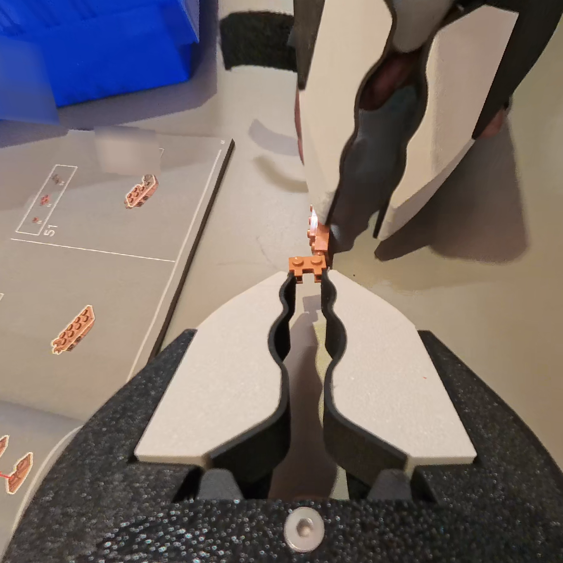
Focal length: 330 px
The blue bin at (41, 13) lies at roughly 22.0 cm from the camera.
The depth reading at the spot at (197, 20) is 24.8 cm.
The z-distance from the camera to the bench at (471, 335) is 14.6 cm.
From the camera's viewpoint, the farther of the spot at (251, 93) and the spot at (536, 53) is the spot at (251, 93).
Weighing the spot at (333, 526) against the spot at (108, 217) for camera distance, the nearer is the spot at (333, 526).
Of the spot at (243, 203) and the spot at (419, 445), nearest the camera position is the spot at (419, 445).
